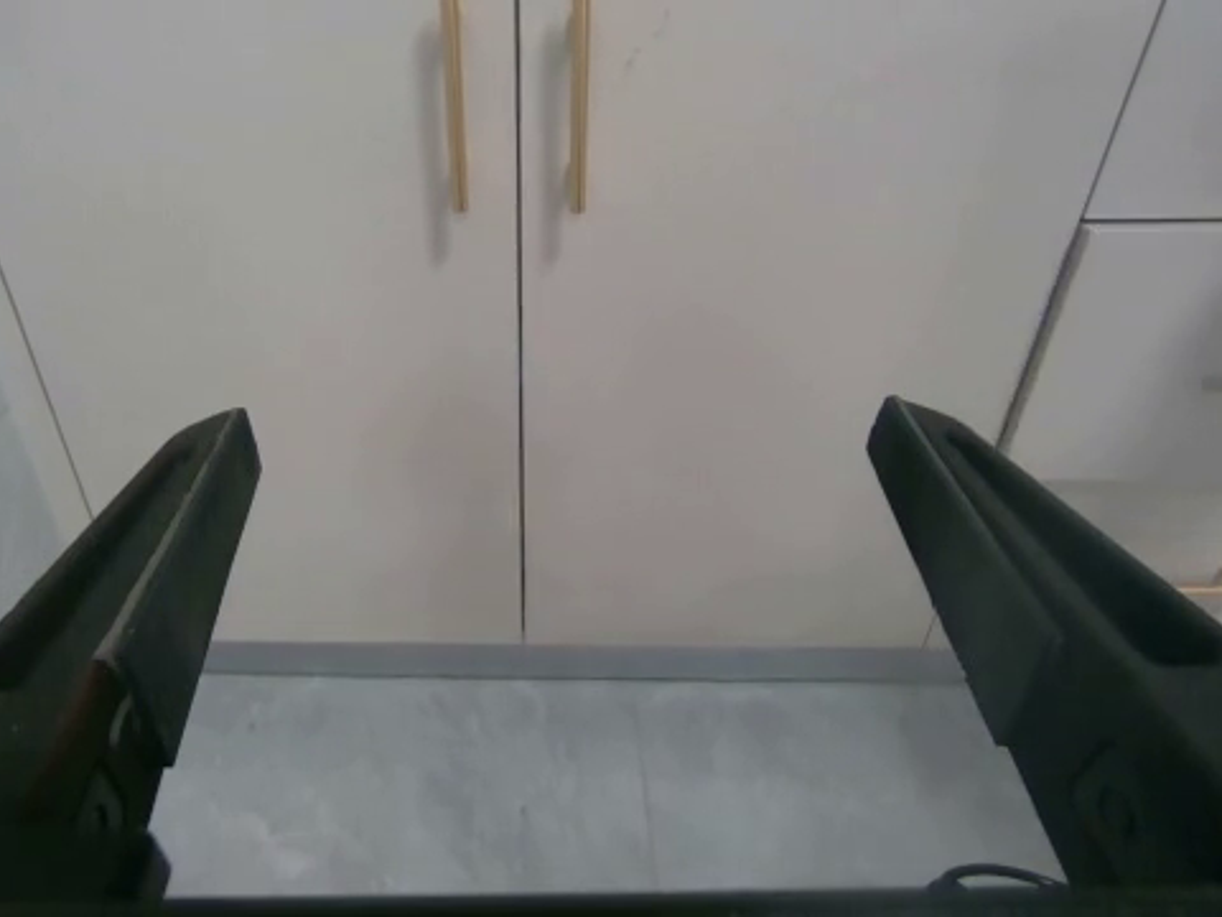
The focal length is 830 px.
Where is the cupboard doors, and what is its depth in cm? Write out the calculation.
Pixel: (714, 306)
Opposite edges: (525, 323), (1032, 323)
Size in pixels = 1032 - 525 = 507 px
True size ~ 39.9 cm
Distance = focal length * true size / size in pixels = 830 * 39.9 / 507 = 65.3 cm
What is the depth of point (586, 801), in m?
0.891
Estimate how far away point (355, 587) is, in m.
0.848
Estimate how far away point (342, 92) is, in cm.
56.2
